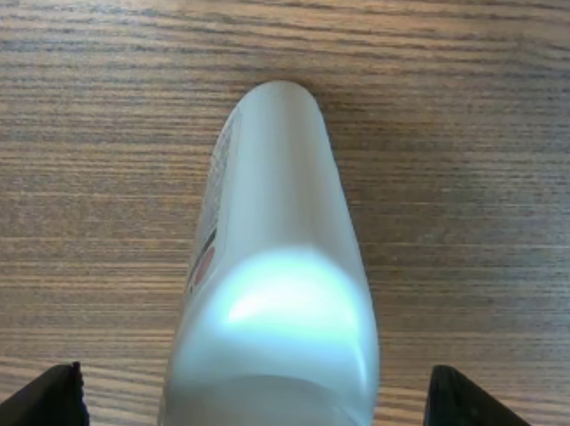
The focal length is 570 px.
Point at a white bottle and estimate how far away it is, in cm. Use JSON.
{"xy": [270, 390], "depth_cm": 7.9}
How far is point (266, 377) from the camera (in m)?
0.081
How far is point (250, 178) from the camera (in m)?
0.105
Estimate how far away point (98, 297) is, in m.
0.195
